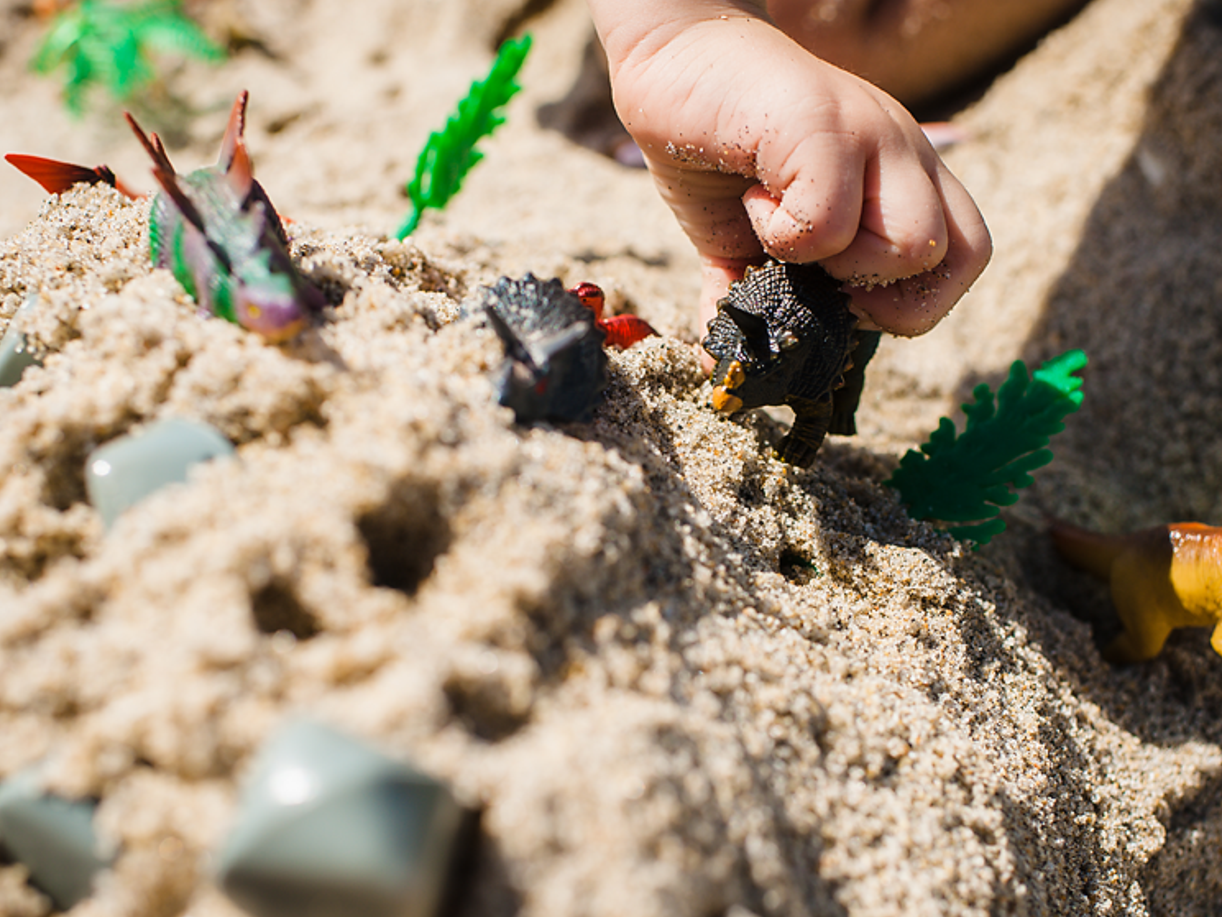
(1) What's the 3D distance the orange toy dinosaur at (1212, 580) to the gray-blue stone at (340, 848)?
Solution: 7.1 inches
(2) i need the depth for the teal spiked dinosaur toy at (229, 239)
Solution: 7.1 inches
(3) At what distance from the camera does the orange toy dinosaur at (1212, 580) appear?
Solution: 9.0 inches
